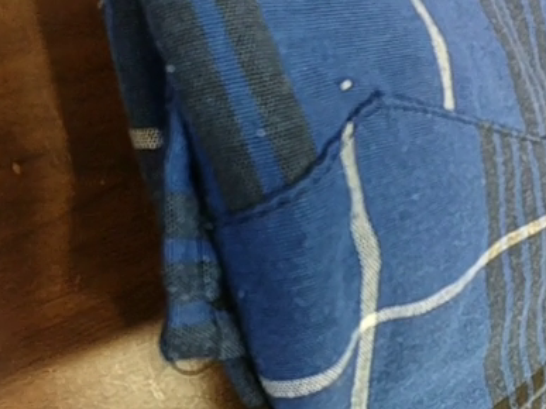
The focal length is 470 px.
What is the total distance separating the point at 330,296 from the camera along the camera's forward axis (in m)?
0.075

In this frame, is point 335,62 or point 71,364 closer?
point 335,62

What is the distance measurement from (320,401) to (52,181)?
0.282 feet

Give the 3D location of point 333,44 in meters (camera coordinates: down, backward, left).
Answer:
(-0.026, -0.073, -0.010)

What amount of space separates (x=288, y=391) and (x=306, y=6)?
6.3 centimetres

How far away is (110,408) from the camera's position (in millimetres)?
129

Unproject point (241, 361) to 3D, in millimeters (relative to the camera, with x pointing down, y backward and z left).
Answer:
(27, -80, 6)

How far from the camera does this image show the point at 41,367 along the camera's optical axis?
0.120m

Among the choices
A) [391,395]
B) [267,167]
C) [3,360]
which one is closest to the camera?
[267,167]

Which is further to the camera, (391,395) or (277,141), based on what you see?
(391,395)

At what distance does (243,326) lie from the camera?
7.6 centimetres

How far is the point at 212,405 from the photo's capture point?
14.2 cm

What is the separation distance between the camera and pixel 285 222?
70mm

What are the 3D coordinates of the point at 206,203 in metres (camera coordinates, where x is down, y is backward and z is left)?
(0.000, -0.071, 0.010)

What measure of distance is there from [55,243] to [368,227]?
8.4cm

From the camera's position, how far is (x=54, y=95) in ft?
0.369

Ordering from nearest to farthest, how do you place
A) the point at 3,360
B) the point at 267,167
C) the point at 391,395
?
the point at 267,167, the point at 391,395, the point at 3,360

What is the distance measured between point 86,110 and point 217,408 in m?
0.098

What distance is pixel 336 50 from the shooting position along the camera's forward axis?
0.074 metres

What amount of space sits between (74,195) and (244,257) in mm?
68

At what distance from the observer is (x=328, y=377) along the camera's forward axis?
0.252ft

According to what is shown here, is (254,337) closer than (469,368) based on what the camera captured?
Yes

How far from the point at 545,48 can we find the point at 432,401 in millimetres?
110
